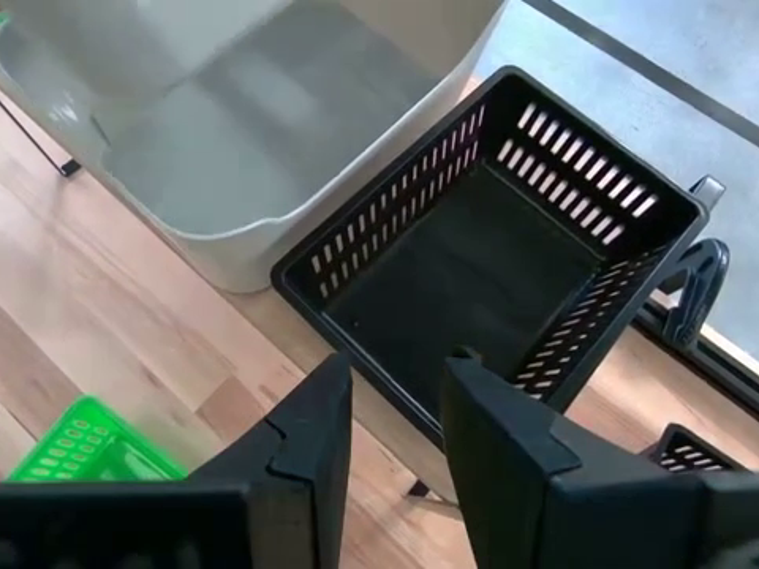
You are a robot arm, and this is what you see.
In terms of the image's left and right, which way does the small green basket at (92, 449) go to reach the black basket at (500, 250)? -> Right
If the gripper were moved 9 cm forward, would its fingertips stop short of the black basket at (500, 250)? -> Yes
Advancing 30 cm: do the gripper fingertips pass the small green basket at (92, 449)? -> Yes
To get the black basket at (500, 250) onto the small green basket at (92, 449), is the required image direction down or up? -> Down
